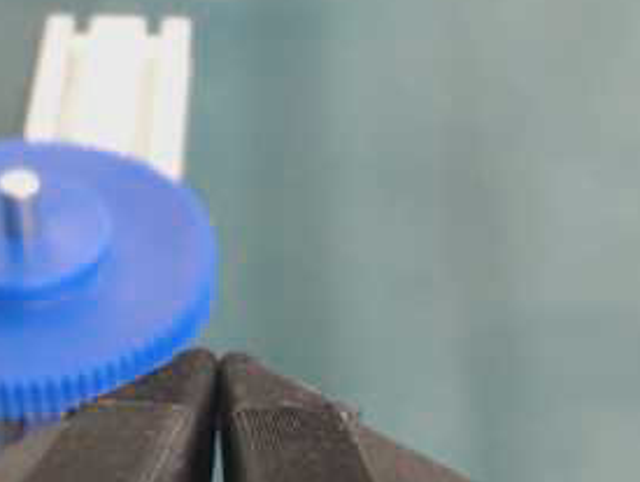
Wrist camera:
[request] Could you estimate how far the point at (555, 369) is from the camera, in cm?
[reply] 53.7 cm
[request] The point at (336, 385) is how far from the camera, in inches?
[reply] 20.5 in
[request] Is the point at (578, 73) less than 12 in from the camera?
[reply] No
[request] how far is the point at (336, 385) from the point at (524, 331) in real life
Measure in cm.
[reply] 7.9 cm
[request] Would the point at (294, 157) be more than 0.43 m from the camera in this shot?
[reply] Yes
